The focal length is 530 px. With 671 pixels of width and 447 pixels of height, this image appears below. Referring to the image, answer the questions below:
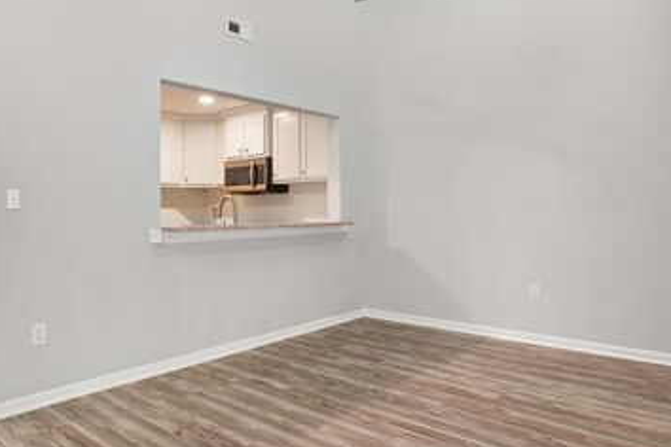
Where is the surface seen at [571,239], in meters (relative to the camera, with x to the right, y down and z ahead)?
(1.94, 0.13, 4.56)

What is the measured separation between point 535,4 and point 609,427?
3.42m

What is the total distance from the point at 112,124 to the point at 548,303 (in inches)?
149

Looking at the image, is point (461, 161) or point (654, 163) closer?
point (654, 163)

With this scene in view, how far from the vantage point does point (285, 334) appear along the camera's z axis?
471cm

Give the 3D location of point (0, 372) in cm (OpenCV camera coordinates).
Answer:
(-190, 84, 284)

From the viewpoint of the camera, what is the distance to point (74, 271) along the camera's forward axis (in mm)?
3163

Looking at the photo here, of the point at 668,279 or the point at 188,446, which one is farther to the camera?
the point at 668,279

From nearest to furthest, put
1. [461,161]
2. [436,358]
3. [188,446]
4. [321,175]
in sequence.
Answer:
[188,446], [436,358], [461,161], [321,175]

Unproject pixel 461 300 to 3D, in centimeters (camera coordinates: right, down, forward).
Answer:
(117, 72, 508)

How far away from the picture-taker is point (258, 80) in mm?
4436

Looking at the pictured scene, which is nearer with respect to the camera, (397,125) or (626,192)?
(626,192)

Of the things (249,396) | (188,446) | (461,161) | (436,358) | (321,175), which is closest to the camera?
(188,446)

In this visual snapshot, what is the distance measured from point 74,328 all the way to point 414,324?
324 cm

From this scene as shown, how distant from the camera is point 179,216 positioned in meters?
7.15

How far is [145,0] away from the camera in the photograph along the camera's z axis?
354cm

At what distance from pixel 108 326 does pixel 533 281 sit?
11.4 ft

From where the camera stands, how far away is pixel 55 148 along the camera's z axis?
120 inches

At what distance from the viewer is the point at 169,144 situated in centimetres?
689

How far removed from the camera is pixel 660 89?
419cm

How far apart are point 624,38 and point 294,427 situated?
12.6 feet

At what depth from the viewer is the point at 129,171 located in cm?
345

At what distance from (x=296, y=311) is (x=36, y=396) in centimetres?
235
